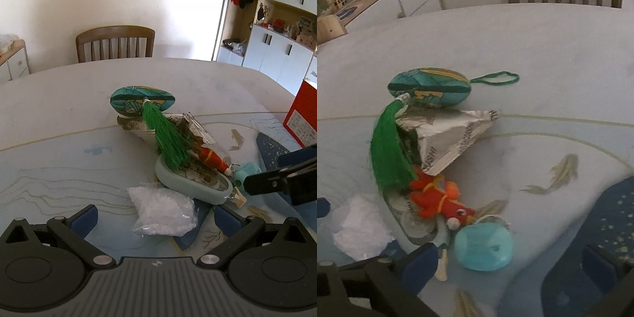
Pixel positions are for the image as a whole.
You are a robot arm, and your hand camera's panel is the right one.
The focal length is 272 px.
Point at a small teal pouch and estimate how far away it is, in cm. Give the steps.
Position in the image: (486, 247)
Edges: (453, 251), (514, 242)
Span in pixels = sqrt((514 - 453)**2 + (251 - 242)**2) = 62 px
Actual span ~ 3.9 cm
Distance = focal length * actual span / span in pixels = 272 * 3.9 / 62 = 17.1 cm
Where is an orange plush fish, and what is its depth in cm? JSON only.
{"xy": [439, 200], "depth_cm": 17.9}
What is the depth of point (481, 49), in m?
0.330
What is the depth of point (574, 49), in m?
0.302
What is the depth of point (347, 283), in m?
0.073
